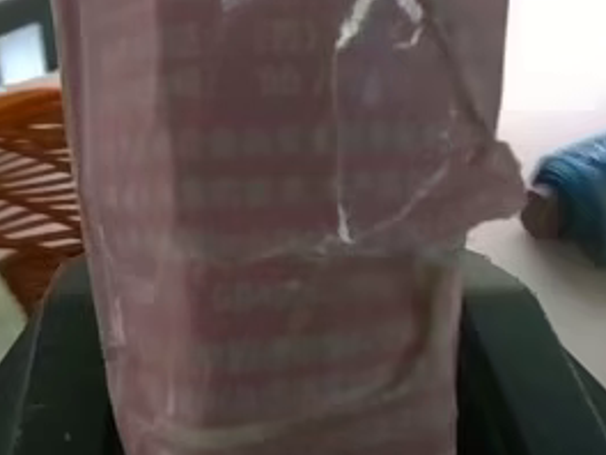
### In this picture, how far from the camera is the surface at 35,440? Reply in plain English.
Somewhere near 61 millimeters.

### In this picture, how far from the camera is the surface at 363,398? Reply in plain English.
Somewhere near 58 millimeters.

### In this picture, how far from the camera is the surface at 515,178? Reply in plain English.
Somewhere near 64 millimeters.

